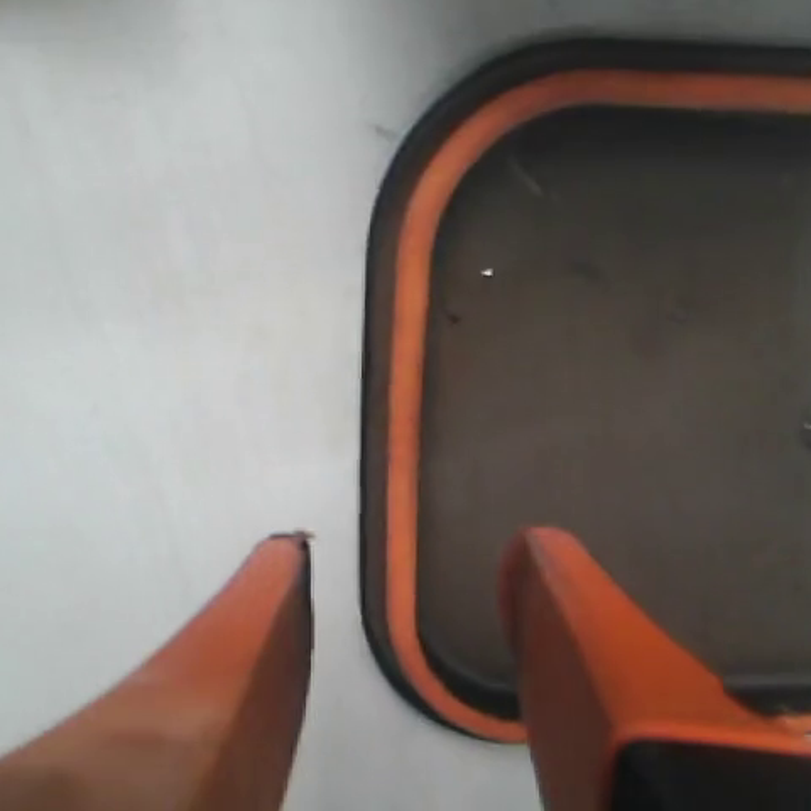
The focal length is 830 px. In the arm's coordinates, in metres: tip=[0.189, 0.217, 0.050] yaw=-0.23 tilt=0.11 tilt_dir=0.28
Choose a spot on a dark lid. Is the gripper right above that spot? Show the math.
Dark lid: pixel (646, 374)
Spot straight below the gripper: (392, 443)
Error right in the image: about 0.057 m
Error up in the image: about 0.011 m
Image right, in the arm's axes = (cos(yaw), sin(yaw)) = (cos(-0.23), sin(-0.23)) = (0.974, -0.228)
Image up, in the arm's axes = (-sin(yaw), cos(yaw)) = (0.228, 0.974)
Move = error right * image right + error up * image up = 0.057 * (0.974, -0.228) + 0.011 * (0.228, 0.974) = (0.058, -0.002) m
New position = tip + move = (0.189, 0.217) + (0.058, -0.002) = (0.247, 0.215) m
Distance to move = sqrt(0.058^2 + (-0.002)^2) = 0.058 m
Lined up (within 0.02 m)? 0.058 >= 0.02, so no
